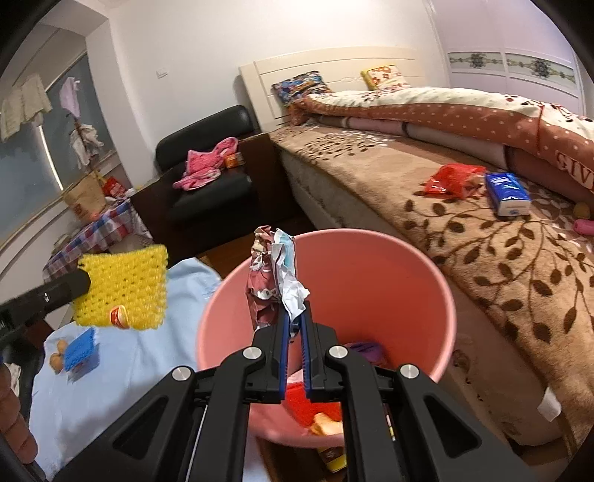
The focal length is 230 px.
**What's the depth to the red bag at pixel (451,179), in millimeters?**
about 262 millimeters

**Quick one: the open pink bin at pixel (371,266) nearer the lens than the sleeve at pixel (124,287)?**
no

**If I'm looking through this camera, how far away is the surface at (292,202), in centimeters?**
about 133.6 centimeters

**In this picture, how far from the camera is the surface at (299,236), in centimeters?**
about 26.9 centimeters

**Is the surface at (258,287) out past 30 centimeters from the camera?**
no

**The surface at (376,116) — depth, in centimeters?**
about 63.0 centimeters

